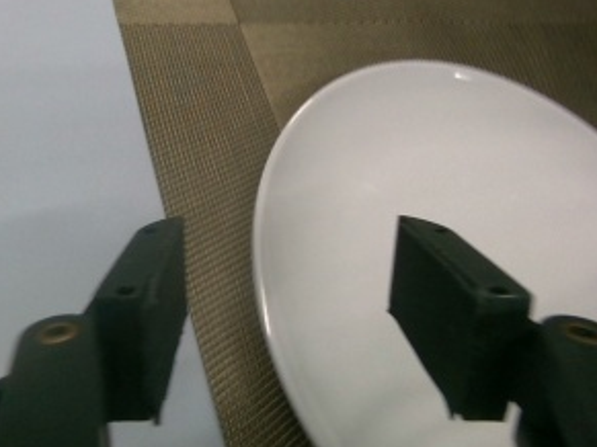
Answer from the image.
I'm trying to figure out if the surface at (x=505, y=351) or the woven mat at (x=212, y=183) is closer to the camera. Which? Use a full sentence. In the depth comparison of the surface at (x=505, y=351) and the woven mat at (x=212, y=183), the closer one is the surface at (x=505, y=351).
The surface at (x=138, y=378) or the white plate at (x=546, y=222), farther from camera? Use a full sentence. Of the surface at (x=138, y=378) and the white plate at (x=546, y=222), the one with the larger depth is the white plate at (x=546, y=222).
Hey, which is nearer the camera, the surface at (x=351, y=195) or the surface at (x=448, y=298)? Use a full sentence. Checking the surface at (x=351, y=195) against the surface at (x=448, y=298), the one with less depth is the surface at (x=448, y=298).
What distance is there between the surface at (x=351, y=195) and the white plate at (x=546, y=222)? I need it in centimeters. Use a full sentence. A straight line from the surface at (x=351, y=195) to the white plate at (x=546, y=222) would be 9.5 centimetres long.
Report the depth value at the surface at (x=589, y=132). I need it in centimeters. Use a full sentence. From where the picture was taken, the surface at (x=589, y=132) is about 24.1 centimetres away.
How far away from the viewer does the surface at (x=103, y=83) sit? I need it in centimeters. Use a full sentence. In camera coordinates, the surface at (x=103, y=83) has a depth of 17.0 centimetres.
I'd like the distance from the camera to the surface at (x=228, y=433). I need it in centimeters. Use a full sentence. The surface at (x=228, y=433) lies at roughly 13.2 centimetres from the camera.
